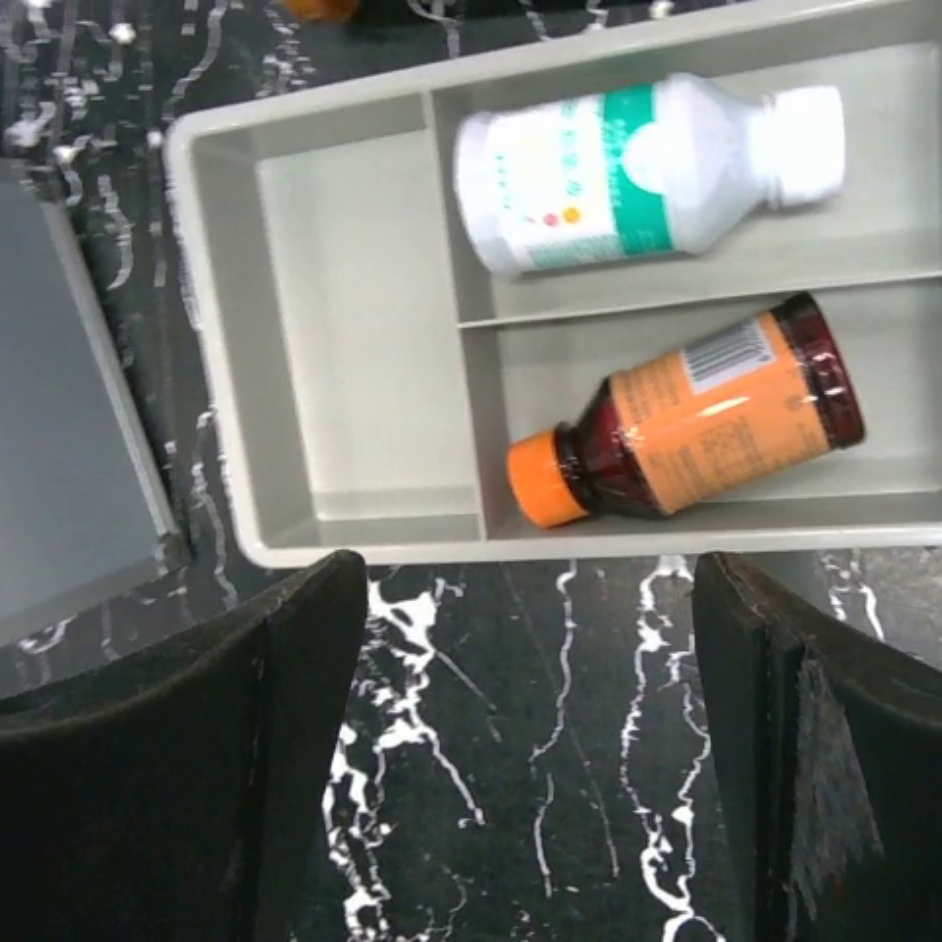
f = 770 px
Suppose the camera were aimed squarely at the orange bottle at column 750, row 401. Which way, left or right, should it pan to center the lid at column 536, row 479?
Left
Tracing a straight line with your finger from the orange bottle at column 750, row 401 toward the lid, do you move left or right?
Left
